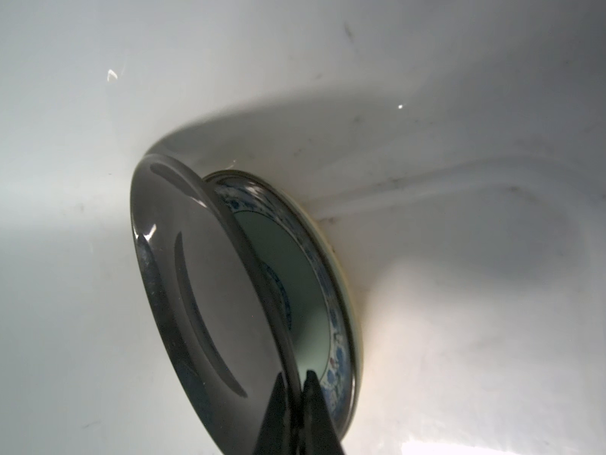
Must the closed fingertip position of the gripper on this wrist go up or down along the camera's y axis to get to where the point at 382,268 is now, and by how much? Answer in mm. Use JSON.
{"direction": "up", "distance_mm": 38}

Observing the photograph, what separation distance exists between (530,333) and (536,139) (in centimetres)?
5.4

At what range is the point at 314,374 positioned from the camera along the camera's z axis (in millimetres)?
90

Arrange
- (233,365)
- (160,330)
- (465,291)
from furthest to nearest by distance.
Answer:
(160,330), (233,365), (465,291)

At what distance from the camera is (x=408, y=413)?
109 mm

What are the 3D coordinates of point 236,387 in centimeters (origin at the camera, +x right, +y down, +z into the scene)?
(-3.6, 8.1, 13.5)

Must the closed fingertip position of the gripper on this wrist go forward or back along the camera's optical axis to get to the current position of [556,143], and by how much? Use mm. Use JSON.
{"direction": "back", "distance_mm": 21}

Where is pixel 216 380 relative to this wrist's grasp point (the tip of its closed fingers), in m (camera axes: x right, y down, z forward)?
(-0.046, 0.029, 0.051)

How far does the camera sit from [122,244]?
164 mm

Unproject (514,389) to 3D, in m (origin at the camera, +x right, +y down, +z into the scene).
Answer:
(0.069, 0.050, 0.085)

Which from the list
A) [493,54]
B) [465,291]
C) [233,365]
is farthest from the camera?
[233,365]

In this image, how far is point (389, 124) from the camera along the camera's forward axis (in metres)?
0.088

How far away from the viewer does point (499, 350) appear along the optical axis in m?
0.086

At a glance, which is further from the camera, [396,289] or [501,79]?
[396,289]

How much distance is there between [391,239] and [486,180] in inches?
1.36

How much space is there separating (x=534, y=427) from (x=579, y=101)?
9.1 cm

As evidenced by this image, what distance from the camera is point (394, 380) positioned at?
110mm

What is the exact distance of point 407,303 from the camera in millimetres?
102

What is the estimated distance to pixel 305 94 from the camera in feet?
0.287

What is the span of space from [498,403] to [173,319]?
0.543ft

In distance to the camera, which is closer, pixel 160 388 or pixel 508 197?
pixel 508 197

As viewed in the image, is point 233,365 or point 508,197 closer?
point 508,197

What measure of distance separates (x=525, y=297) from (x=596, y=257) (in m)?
0.019

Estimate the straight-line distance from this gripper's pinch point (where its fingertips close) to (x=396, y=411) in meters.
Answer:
0.055

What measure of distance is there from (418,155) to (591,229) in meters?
0.047

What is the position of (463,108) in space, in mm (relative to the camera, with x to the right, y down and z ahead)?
(47, -32, 78)

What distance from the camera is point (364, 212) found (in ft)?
0.347
